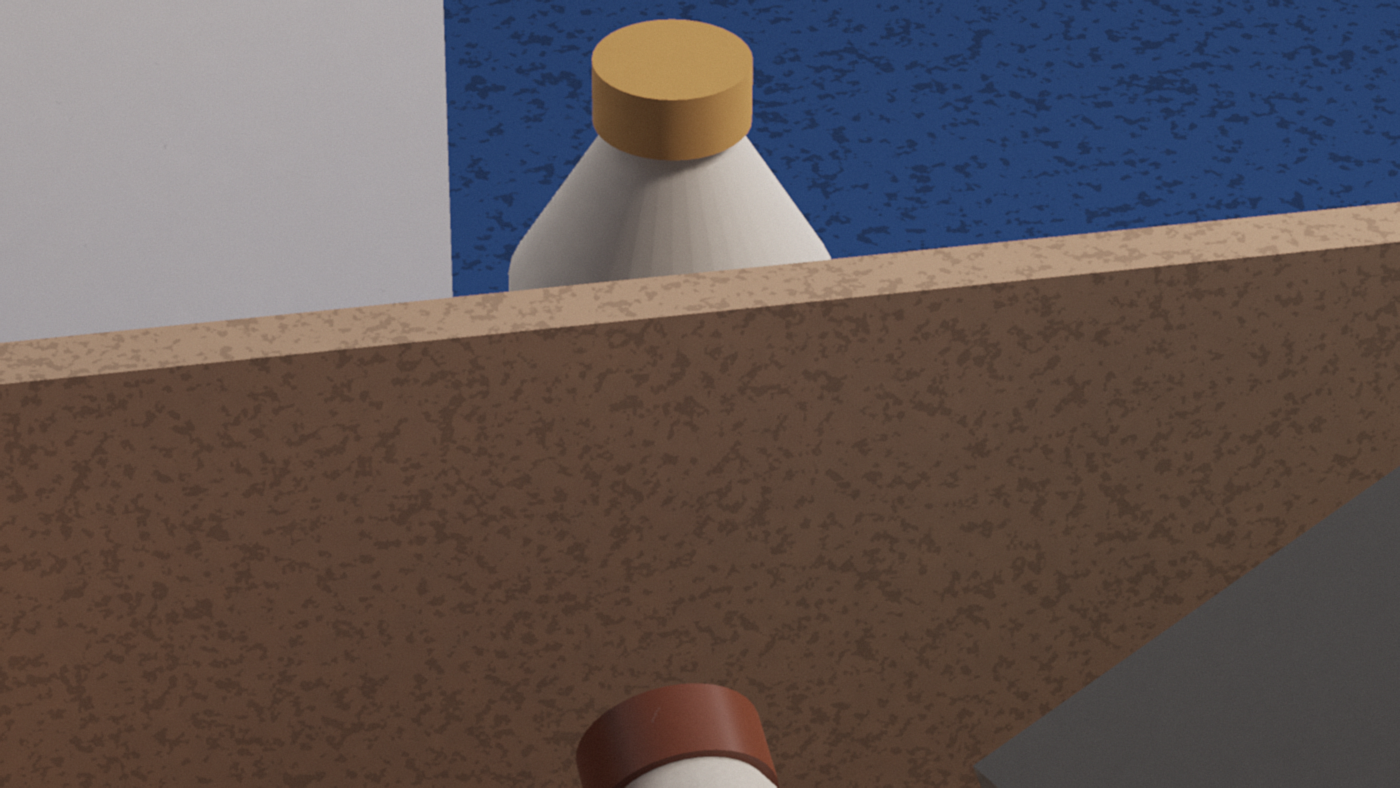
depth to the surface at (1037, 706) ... 72.9cm.
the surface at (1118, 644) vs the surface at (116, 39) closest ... The surface at (1118, 644).
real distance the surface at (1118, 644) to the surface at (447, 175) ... 40.0cm.
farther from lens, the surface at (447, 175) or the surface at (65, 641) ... The surface at (447, 175).
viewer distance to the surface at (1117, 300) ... 68.2cm.
